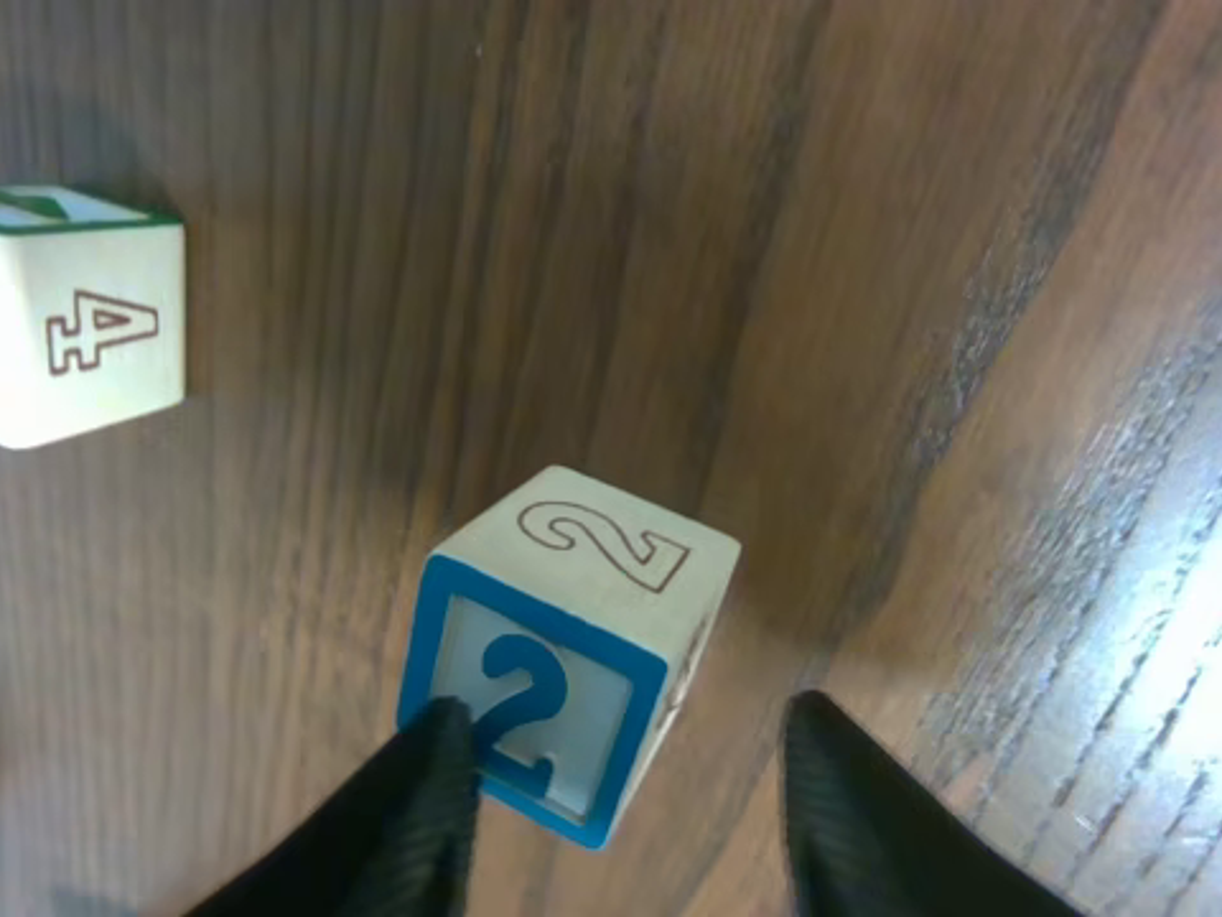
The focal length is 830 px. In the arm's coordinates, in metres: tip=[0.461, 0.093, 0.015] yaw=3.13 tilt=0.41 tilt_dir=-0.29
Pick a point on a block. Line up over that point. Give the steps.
Block: pixel (571, 589)
Where the gripper would land: (616, 758)
Offset right in the image ≈ -0.005 m
Offset up in the image ≈ 0.021 m
Image right, in the arm's axes = (cos(yaw), sin(yaw)) = (cos(3.13), sin(3.13)) = (-1.000, 0.012)
Image up, in the arm's axes = (-sin(yaw), cos(yaw)) = (-0.012, -1.000)
Move = offset right × image right + offset up × image up = -0.005 × (-1.000, 0.012) + 0.021 × (-0.012, -1.000) = (0.005, -0.021) m
Target = tip + move = (0.461, 0.093) + (0.005, -0.021) = (0.466, 0.072) m
Distance to move = √(0.005² + (-0.021)²) = 0.022 m
Already lined up (within 0.02 m)? 0.022 ≥ 0.02, so no
